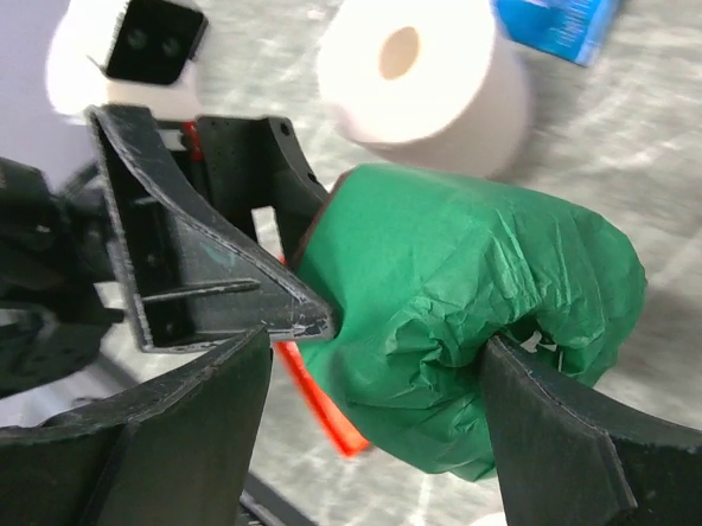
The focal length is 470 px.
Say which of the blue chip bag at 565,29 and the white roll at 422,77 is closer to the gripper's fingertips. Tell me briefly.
Looks like the white roll.

